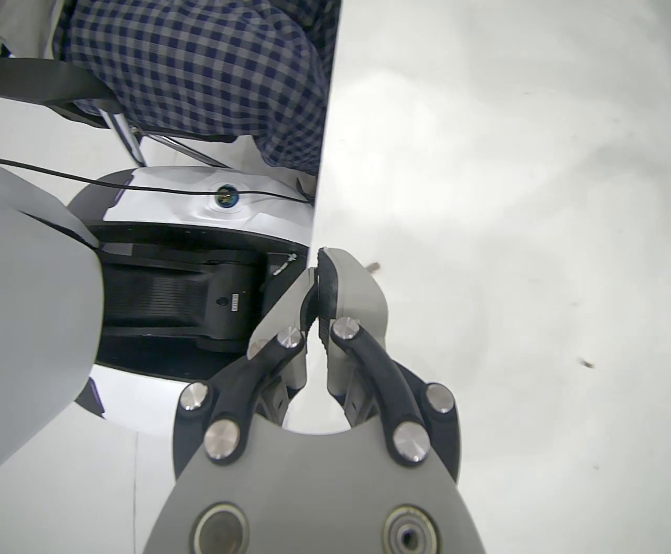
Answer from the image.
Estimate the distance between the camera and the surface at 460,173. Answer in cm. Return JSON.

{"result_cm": 19.0}

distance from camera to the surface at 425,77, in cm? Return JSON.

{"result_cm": 20.2}

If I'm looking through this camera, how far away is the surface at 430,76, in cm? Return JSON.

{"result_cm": 20.1}

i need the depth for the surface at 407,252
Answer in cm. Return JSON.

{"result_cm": 19.1}

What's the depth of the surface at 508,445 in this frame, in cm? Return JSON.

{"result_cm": 16.7}

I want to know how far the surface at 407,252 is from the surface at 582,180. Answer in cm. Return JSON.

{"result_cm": 15.0}

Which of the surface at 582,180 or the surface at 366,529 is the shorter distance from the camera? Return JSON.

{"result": "surface at 366,529"}

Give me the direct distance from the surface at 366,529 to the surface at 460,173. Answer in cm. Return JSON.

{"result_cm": 21.5}

